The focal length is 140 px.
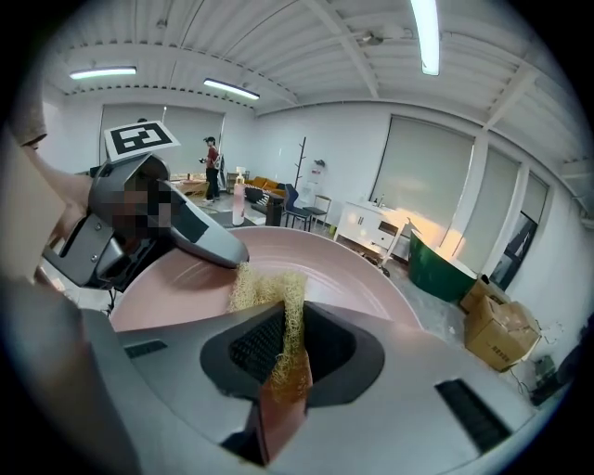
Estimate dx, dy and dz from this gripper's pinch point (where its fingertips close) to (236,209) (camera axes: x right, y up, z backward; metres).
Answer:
(-0.262, 0.167, -0.484)

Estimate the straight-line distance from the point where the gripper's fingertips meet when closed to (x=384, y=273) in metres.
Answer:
1.939

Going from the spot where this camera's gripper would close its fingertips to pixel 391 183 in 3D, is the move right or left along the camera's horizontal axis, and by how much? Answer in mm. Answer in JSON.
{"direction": "right", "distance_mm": 1705}

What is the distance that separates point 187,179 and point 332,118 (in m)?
4.099

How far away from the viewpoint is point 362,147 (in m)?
2.246

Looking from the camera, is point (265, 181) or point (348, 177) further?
point (265, 181)

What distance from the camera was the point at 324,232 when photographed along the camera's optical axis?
2.725 metres

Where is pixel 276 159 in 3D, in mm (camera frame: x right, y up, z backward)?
(-566, 2085, -3563)

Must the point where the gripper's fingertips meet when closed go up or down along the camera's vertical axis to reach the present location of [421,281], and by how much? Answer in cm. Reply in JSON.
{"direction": "down", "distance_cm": 60.3}

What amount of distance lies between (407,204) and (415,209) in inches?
6.01

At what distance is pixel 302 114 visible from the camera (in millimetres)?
2777

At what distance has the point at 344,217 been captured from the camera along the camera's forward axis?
88.86 inches

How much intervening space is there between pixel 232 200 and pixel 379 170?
352.8 cm

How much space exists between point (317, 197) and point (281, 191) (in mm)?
1046

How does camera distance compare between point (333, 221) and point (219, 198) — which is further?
point (219, 198)

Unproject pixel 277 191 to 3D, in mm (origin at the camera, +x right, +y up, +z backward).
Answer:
(-480, 1058, -3324)

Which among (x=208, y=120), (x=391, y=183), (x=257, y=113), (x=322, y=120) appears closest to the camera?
(x=391, y=183)

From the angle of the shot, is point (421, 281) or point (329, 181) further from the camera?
point (329, 181)

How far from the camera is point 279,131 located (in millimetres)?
3281

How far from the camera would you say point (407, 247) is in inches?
80.58

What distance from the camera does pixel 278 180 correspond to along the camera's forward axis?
3644 millimetres

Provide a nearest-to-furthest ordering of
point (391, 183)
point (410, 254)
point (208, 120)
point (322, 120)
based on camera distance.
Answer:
point (410, 254)
point (391, 183)
point (322, 120)
point (208, 120)

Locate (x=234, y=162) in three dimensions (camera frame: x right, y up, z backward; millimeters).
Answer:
(-2028, 2346, -4056)

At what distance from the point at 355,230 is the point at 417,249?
3.174 feet

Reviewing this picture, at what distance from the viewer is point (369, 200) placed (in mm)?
2457

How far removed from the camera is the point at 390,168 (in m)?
2.110

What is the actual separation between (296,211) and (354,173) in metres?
1.394
